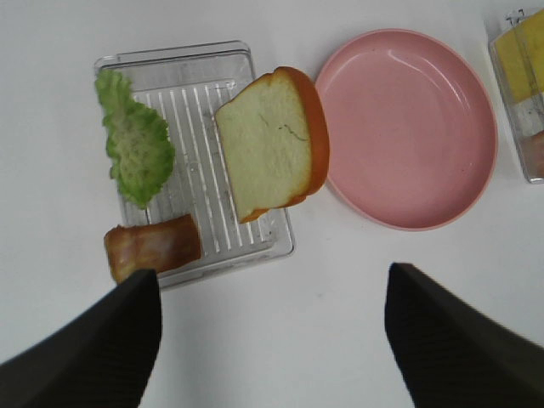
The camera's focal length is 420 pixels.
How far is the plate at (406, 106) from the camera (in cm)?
43.2
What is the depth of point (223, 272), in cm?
38.9
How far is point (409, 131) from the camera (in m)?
0.454
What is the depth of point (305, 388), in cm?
39.1
